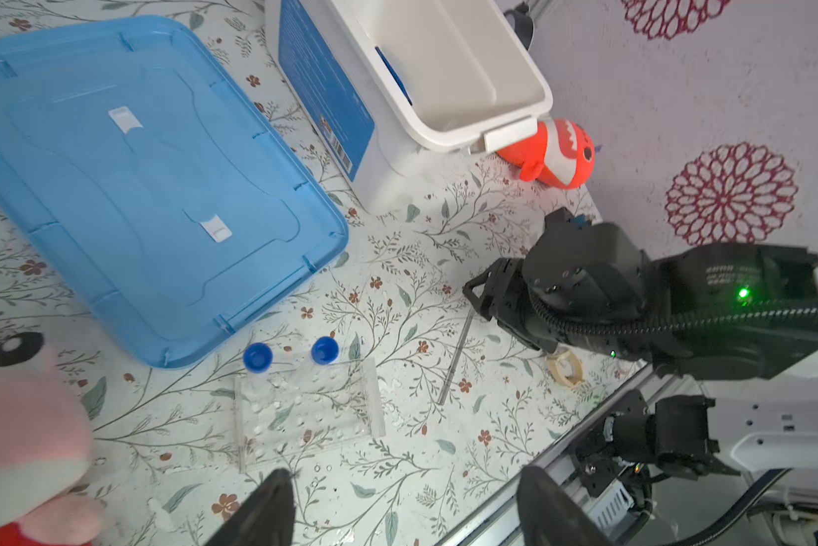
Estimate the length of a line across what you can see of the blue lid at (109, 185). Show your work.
True size ≈ 26.1 cm
Edge pixels: (35, 248), (233, 80)
Size in the image = √((233 − 35)² + (248 − 80)²) = 260 px
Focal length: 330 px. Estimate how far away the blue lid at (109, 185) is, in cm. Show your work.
Distance from the camera = focal length × true size / size in the image = 330 × 26.1 / 260 = 33.1 cm
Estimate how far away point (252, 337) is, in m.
0.343
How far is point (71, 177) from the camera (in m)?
0.310
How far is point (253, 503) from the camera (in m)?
0.080
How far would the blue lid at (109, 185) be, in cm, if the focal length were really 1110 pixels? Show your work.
Distance from the camera = focal length × true size / size in the image = 1110 × 26.1 / 260 = 111.4 cm
